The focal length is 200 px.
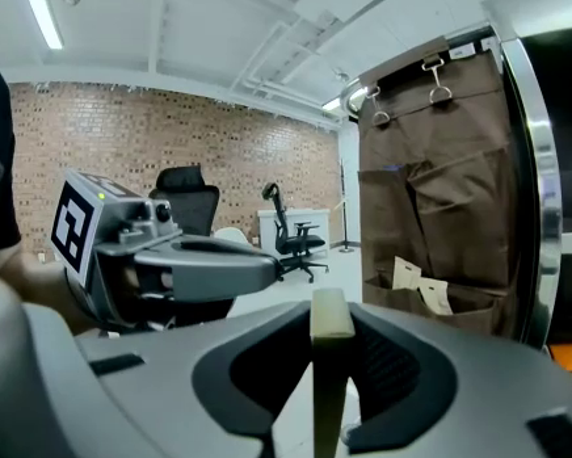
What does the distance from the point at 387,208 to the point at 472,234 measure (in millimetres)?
127

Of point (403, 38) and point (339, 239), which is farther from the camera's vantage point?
point (339, 239)

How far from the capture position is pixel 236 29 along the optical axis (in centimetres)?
160.8

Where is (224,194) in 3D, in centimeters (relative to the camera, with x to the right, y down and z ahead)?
(-86.5, -46.3, 278.5)

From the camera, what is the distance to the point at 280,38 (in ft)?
5.257

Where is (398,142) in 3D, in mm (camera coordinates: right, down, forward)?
(176, -137, 262)

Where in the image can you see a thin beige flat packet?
[328,398]

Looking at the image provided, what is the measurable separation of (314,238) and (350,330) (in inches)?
91.18

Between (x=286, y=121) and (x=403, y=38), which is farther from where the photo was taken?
(x=286, y=121)

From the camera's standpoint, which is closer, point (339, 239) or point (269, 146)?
point (269, 146)

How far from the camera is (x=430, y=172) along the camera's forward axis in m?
0.180

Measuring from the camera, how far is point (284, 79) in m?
2.437

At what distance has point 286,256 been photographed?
2624 mm

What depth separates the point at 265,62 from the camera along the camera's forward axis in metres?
2.195

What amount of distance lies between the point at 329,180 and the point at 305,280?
2.158 m

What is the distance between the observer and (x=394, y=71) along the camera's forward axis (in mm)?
210

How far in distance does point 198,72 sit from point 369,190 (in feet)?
10.708

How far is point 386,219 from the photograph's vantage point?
0.931 feet
